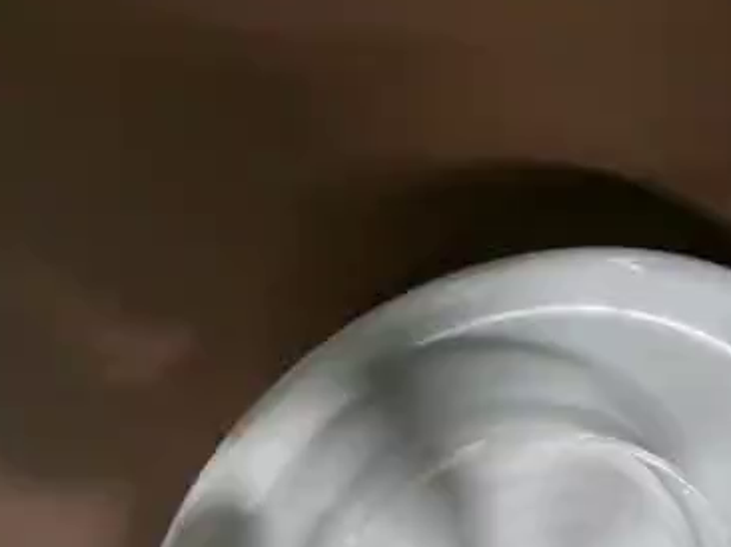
Let me know the depth of pixel x=284, y=304. Answer: The camera depth at pixel x=284, y=304 is 6.4 in.
what is distance of pixel x=32, y=12 to the camera Answer: The distance from the camera to pixel x=32, y=12 is 6.2 in.
i need the depth for pixel x=384, y=282 Answer: Pixel x=384, y=282 is at a depth of 6.4 in.
I'd like to know the distance between pixel x=32, y=12 and pixel x=258, y=374. Answer: The real-world distance between pixel x=32, y=12 and pixel x=258, y=374 is approximately 3.2 in.
What's the range from the camera to pixel x=302, y=280? Answer: Pixel x=302, y=280 is at a depth of 6.4 in.
So how far is pixel x=528, y=128 from pixel x=384, y=282? Answer: From pixel x=528, y=128 to pixel x=384, y=282 it is 1.8 in.
How far is pixel x=258, y=374 from where the picture was taken? Answer: The estimated depth of pixel x=258, y=374 from the camera is 6.4 in.
Report the depth value at pixel x=528, y=128. Answer: Along the camera's viewing axis, pixel x=528, y=128 is 6.5 in out.
